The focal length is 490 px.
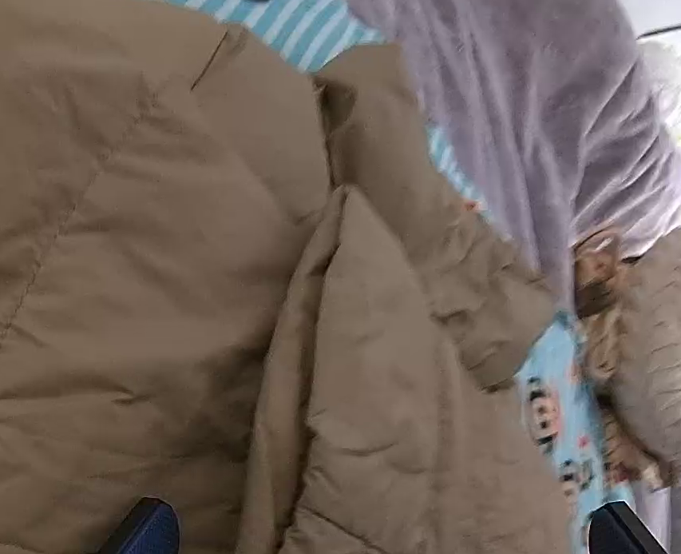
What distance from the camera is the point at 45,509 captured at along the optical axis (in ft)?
0.268

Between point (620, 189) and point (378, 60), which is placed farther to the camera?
point (620, 189)

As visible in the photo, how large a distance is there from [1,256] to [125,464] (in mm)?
55

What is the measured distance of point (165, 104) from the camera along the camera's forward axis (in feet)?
0.405

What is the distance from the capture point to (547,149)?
616 millimetres

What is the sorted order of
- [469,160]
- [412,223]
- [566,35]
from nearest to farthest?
[412,223] < [469,160] < [566,35]

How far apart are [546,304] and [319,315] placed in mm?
252

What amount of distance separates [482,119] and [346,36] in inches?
10.18

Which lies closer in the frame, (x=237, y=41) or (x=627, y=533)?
(x=627, y=533)

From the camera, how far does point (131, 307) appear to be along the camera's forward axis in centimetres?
11.1

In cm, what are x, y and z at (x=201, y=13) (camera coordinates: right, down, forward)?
(-5.2, -9.9, 15.9)

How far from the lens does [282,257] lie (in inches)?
6.17

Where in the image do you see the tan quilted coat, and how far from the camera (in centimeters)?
[57,262], 9.7 centimeters

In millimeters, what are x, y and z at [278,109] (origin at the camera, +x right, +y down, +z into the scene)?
(-24, -63, 177)

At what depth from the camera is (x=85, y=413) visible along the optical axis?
0.317 ft

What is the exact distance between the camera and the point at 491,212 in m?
0.480

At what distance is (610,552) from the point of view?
82 mm
